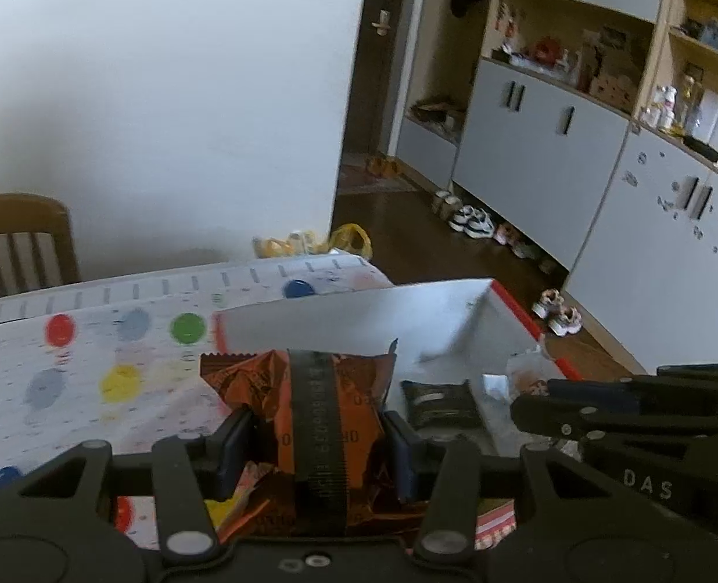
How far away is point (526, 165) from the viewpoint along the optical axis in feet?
6.578

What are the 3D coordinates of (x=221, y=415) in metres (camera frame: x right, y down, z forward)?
(-0.123, 0.111, 0.364)

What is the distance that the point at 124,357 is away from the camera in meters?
0.393

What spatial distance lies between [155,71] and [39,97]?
0.974ft

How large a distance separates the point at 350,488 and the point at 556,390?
13.8 centimetres

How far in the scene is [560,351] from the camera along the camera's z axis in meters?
1.673

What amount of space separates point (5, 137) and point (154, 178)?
43.1cm

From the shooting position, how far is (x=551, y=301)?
180.3 cm

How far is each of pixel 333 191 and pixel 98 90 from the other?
754 mm

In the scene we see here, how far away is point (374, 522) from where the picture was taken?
0.362ft

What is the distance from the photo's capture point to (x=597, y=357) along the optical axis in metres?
1.678

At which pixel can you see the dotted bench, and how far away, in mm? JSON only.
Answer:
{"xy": [9, 375], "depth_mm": 335}

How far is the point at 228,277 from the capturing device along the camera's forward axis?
52.4cm

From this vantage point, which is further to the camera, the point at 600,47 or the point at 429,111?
the point at 429,111

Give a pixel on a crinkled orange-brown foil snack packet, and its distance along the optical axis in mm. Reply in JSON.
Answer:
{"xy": [329, 387], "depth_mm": 132}

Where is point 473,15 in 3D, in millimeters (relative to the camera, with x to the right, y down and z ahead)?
(796, -1844, 2396)

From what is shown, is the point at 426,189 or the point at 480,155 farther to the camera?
the point at 426,189

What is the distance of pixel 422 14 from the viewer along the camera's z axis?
239.8 cm
